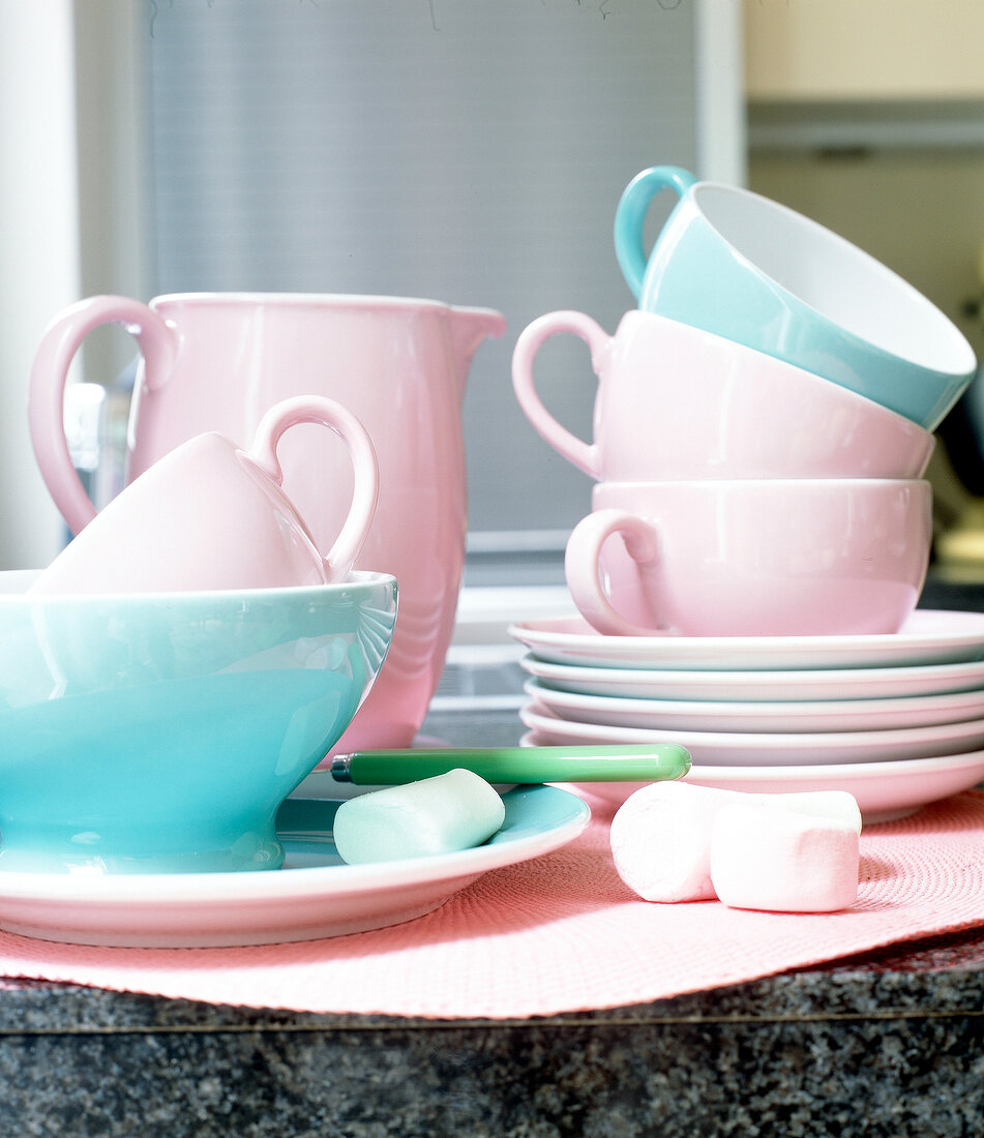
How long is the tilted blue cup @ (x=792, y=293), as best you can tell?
Around 118 mm, longest side.
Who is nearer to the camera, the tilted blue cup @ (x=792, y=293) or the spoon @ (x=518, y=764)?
The closer one is the spoon.
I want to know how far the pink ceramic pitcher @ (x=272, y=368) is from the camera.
The camera is 548 mm from the pink ceramic pitcher @ (x=272, y=368).
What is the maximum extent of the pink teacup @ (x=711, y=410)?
It's 123 mm long.
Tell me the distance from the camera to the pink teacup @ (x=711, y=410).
About 554 mm.
